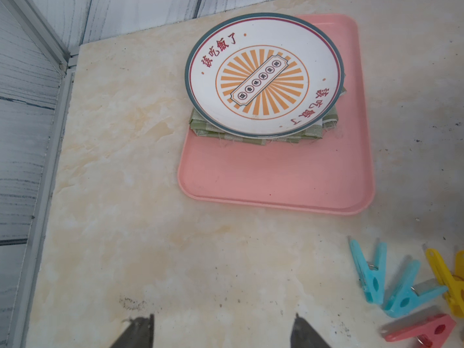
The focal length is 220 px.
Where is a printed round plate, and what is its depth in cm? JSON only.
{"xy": [264, 68], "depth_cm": 29.8}
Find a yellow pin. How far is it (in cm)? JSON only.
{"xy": [459, 296], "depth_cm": 18.6}
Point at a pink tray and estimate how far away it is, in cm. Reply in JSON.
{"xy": [318, 176], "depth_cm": 25.0}
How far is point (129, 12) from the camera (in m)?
0.403
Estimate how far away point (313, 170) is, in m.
0.253
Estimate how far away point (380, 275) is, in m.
0.199
